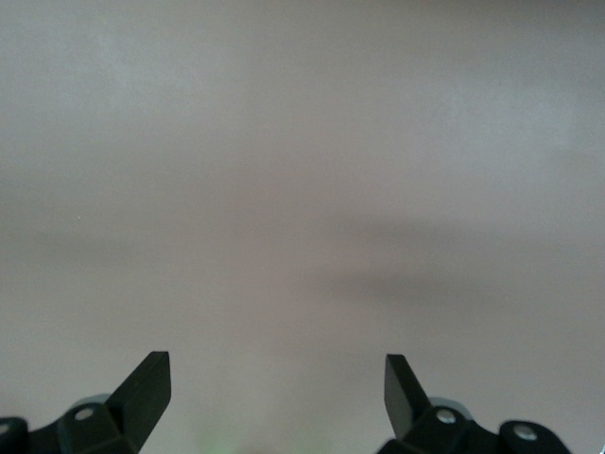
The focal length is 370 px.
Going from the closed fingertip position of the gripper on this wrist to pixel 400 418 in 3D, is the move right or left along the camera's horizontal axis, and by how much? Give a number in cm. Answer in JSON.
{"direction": "right", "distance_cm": 4.4}

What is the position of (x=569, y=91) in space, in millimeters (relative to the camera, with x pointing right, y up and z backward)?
(386, 200, -528)

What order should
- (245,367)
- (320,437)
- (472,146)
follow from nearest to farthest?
1. (472,146)
2. (245,367)
3. (320,437)

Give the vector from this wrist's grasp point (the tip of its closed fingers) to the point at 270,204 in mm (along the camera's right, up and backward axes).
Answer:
(-40, 95, -381)

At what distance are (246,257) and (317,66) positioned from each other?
0.967 feet

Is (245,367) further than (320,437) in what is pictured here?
No

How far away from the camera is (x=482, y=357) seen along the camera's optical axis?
2.075ft

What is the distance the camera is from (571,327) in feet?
2.06

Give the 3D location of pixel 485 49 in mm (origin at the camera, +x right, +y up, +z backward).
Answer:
(253, 251, -508)

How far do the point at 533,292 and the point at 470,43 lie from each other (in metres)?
0.41

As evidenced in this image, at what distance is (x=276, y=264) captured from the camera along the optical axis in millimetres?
569

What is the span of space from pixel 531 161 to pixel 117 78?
60.9 cm

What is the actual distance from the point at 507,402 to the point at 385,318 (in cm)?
29.6

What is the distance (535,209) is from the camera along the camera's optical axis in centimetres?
57.0

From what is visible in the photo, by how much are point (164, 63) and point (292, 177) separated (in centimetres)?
23.1

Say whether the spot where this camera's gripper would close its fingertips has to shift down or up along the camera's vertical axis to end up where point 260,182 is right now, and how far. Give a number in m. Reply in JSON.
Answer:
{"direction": "up", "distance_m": 0.128}

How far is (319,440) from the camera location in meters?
0.66

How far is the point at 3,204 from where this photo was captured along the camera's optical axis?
0.52 m

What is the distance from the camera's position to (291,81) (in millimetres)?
504

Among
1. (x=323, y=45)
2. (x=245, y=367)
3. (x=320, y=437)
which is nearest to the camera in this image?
(x=323, y=45)

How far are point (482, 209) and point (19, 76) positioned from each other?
684mm

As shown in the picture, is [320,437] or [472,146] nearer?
[472,146]

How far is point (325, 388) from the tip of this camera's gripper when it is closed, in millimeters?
516

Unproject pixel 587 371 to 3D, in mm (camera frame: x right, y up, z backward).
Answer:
(508, -257, -653)

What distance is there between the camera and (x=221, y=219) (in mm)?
547

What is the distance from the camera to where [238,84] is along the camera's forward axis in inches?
19.73
